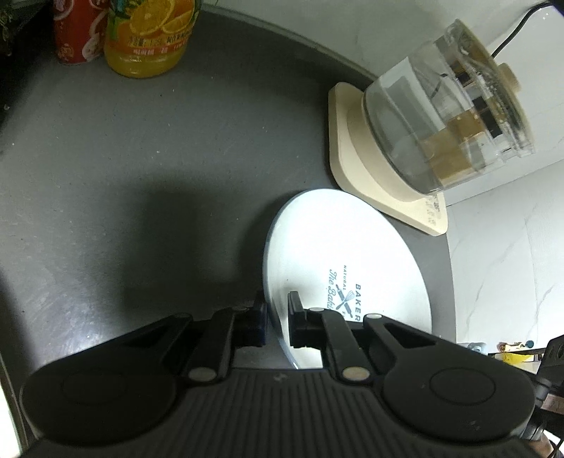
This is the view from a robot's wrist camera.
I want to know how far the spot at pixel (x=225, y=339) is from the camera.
7.8 centimeters
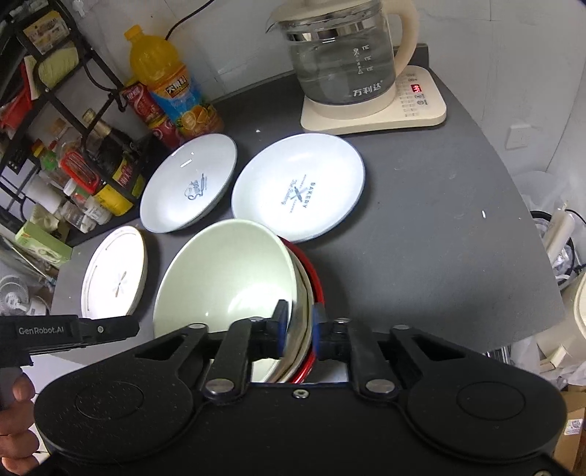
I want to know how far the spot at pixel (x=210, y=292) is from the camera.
23.5 centimeters
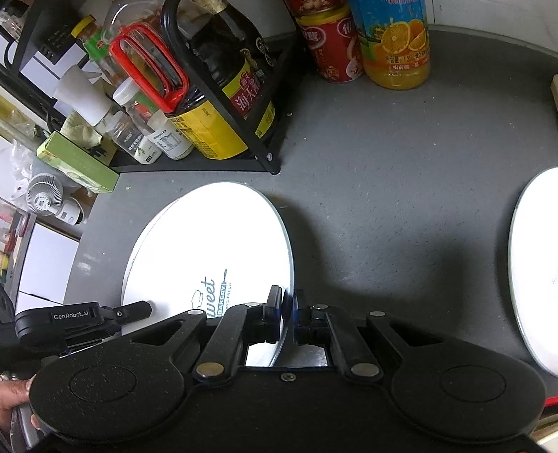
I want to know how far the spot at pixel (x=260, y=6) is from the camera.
24.9 centimeters
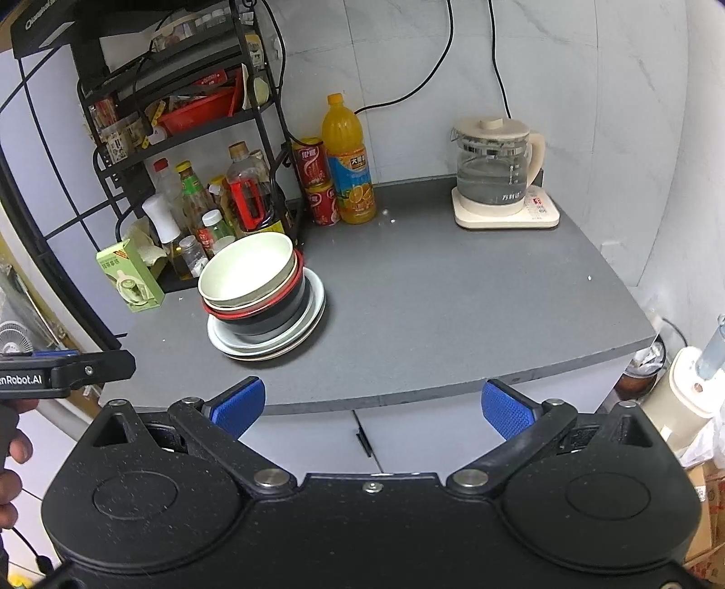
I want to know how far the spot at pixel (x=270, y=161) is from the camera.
54.7 centimeters
